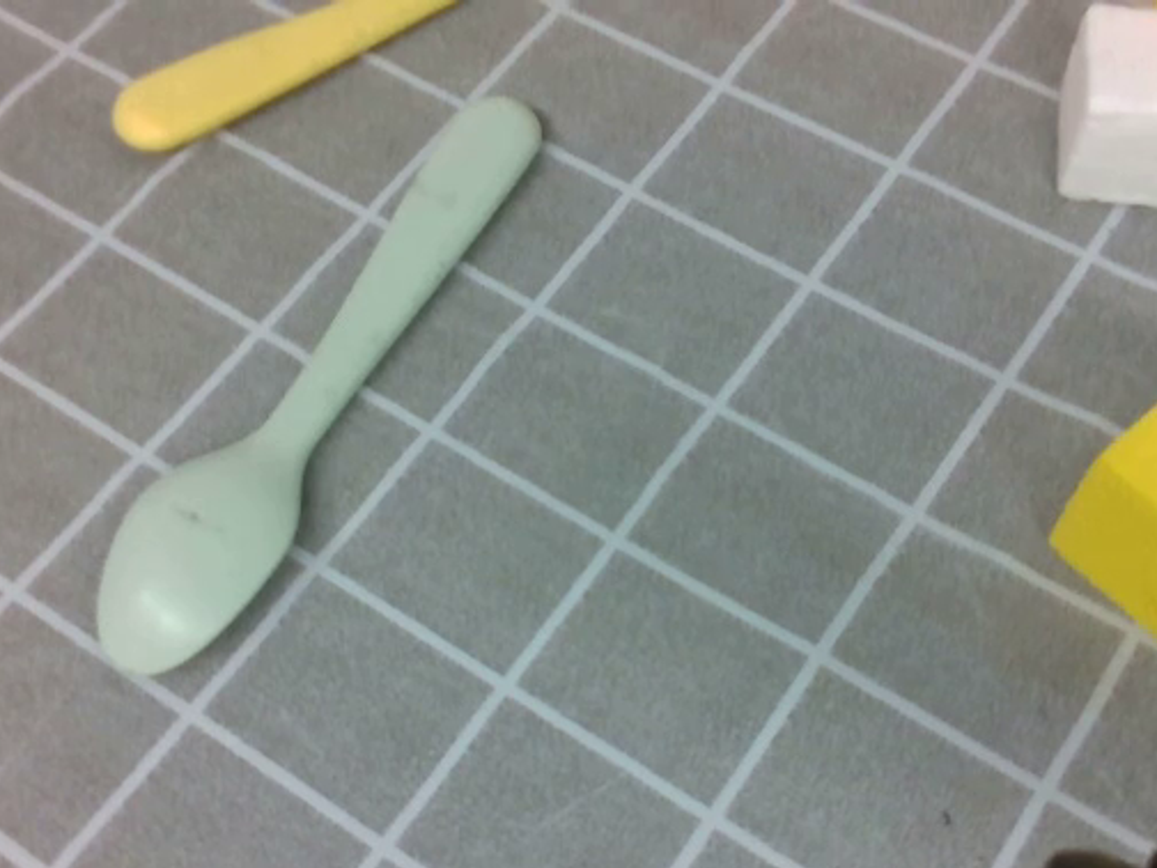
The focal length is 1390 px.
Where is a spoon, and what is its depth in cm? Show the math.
Location: (315, 391)
Edge pixels: (109, 660), (533, 114)
Apparent span = √((533 - 109)² + (660 - 114)²) = 691 px
Physical span ≈ 15.8 cm
Distance = focal length · physical span / apparent span = 1390 · 15.8 / 691 = 31.8 cm
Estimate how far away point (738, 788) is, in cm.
26.5
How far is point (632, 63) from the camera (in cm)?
34.7
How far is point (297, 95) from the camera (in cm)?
34.5
